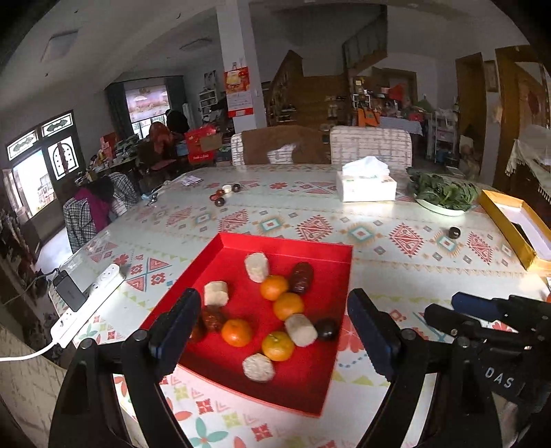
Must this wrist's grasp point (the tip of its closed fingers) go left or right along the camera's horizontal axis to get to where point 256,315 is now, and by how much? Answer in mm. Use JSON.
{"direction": "left", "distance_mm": 23}

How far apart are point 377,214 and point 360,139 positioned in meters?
0.613

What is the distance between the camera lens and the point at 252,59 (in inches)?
82.18

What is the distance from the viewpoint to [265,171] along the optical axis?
2.496 ft

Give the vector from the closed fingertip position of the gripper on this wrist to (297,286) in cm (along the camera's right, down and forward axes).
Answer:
(2.9, 3.6, 13.8)

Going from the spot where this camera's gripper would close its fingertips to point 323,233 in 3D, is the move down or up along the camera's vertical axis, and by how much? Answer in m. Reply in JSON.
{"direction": "up", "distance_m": 0.032}

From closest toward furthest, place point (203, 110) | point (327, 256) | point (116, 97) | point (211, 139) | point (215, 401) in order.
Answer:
point (215, 401)
point (327, 256)
point (211, 139)
point (116, 97)
point (203, 110)

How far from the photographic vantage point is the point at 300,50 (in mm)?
3118

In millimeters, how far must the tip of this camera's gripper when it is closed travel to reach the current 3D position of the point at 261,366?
114

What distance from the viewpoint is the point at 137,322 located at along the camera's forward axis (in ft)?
0.848

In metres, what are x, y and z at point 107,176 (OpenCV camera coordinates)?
(-0.921, -0.306, 0.865)

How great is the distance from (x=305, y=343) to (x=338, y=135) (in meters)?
0.928

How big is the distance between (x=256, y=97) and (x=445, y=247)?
108.64 inches

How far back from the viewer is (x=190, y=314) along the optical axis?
92 mm

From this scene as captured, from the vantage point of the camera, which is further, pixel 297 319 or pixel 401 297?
pixel 401 297

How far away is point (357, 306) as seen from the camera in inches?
3.75

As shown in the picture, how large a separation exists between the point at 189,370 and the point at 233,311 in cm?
11.0

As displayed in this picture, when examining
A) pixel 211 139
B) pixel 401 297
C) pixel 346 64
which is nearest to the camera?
pixel 401 297

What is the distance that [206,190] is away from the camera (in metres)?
0.678

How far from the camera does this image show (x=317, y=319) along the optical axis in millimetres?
243

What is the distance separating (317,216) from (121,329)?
1.431ft

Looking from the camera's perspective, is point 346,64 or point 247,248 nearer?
point 247,248

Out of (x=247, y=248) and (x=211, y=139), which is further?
(x=211, y=139)

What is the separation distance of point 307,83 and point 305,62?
56.2 centimetres

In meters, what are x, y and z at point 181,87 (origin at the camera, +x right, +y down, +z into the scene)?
(-2.925, -4.546, 5.032)

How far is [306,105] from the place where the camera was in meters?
3.370

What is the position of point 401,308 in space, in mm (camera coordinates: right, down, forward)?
(167, 101, 231)
